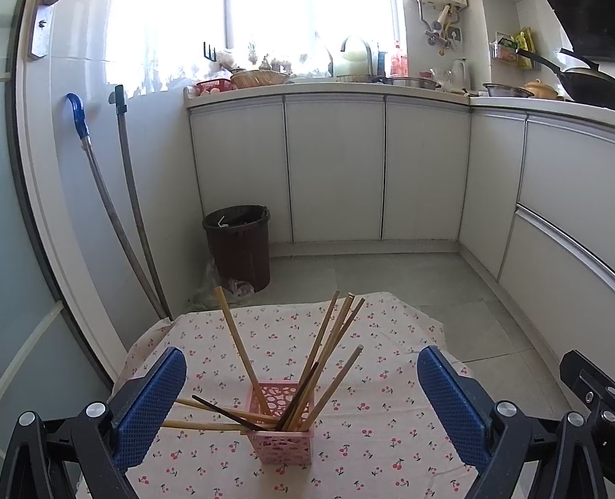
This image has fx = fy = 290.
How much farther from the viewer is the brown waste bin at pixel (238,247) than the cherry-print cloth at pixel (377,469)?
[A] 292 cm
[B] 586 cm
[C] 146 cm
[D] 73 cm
D
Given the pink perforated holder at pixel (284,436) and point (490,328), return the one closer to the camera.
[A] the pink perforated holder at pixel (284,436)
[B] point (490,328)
A
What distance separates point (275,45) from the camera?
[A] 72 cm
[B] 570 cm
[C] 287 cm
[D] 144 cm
D
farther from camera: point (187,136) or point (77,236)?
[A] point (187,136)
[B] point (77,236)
A
